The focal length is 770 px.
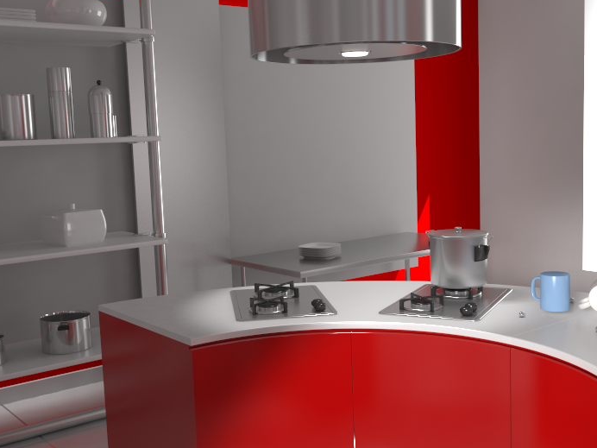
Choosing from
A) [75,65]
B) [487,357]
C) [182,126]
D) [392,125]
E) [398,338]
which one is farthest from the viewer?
[392,125]

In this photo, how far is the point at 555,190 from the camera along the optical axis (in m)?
6.02

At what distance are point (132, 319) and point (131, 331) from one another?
4 cm

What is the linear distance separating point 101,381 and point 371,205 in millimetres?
2177

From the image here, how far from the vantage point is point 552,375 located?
183cm

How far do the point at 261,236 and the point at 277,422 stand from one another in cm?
275

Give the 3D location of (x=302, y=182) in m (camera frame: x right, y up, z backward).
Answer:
(0.03, 0.27, -5.05)

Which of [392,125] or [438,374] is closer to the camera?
[438,374]

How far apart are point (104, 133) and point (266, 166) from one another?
1.40 metres

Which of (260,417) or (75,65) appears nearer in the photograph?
(260,417)

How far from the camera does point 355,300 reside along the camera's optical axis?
2.43 metres

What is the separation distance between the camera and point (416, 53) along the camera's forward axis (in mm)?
2575

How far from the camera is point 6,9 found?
11.3 feet

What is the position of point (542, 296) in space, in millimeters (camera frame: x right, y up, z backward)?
(681, -202, -2122)

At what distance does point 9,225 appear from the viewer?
3.92 m

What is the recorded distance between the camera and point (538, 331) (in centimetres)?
197

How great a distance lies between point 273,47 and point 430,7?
1.46ft

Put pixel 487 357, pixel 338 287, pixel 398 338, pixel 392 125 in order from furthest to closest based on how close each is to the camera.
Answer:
pixel 392 125 > pixel 338 287 > pixel 398 338 > pixel 487 357

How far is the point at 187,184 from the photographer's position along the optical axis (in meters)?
4.45

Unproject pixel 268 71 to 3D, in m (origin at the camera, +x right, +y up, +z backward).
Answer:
(-0.19, 0.96, -4.82)

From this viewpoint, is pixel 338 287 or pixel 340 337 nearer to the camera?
pixel 340 337

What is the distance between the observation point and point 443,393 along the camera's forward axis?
6.87 ft

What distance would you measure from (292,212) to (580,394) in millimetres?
3377
